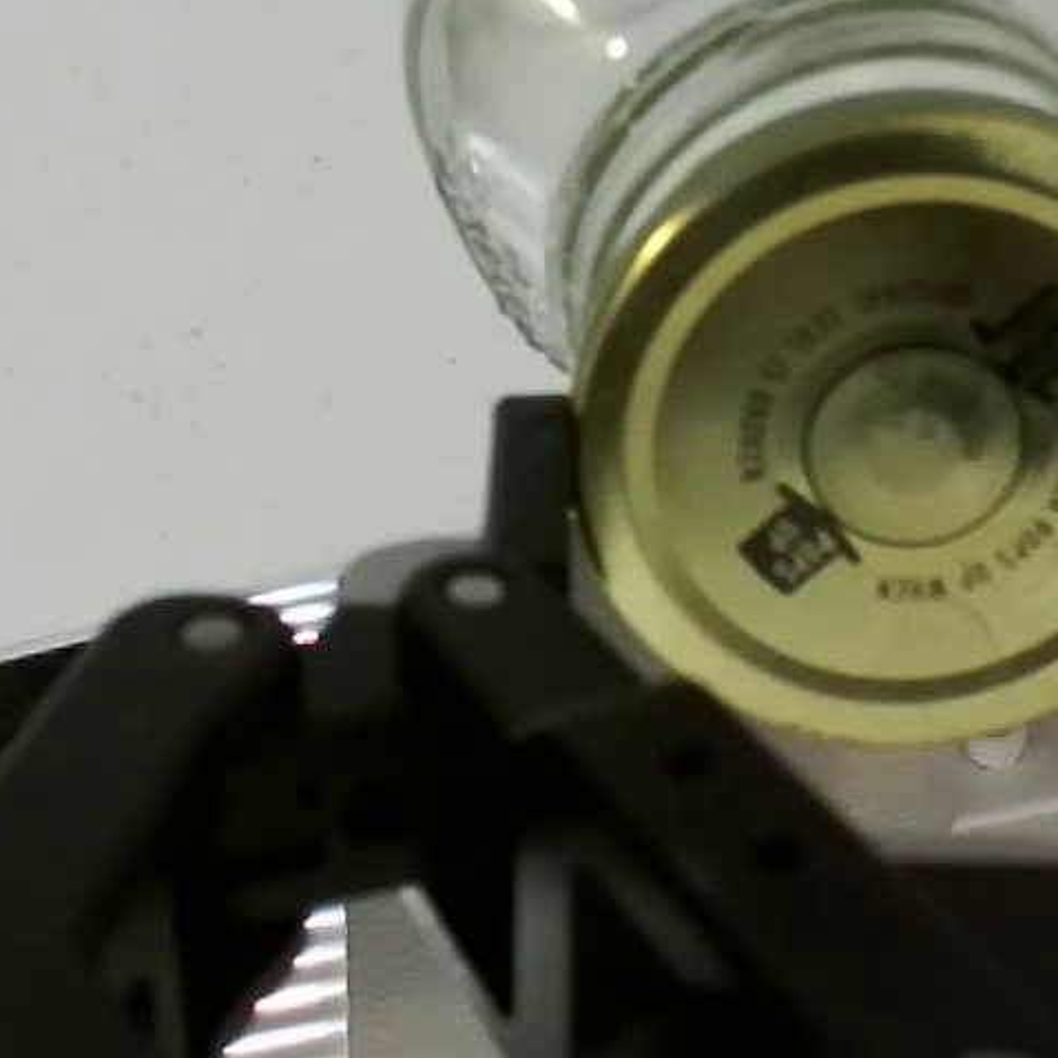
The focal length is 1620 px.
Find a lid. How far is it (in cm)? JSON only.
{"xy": [948, 607], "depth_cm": 15.5}
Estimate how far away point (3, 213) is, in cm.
33.6
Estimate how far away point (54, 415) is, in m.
0.367
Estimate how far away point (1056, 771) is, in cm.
71.8
